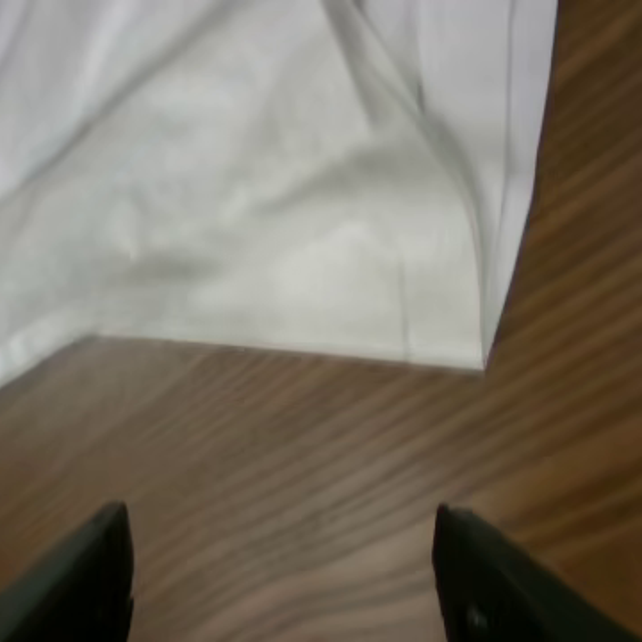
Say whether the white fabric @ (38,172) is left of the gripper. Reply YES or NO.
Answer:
YES
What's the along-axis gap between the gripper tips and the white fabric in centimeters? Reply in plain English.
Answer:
About 14.2 centimeters, forward only.
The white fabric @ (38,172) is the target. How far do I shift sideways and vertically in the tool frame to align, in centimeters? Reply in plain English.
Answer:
Move 9.6 centimeters to the left and 3.2 centimeters up.
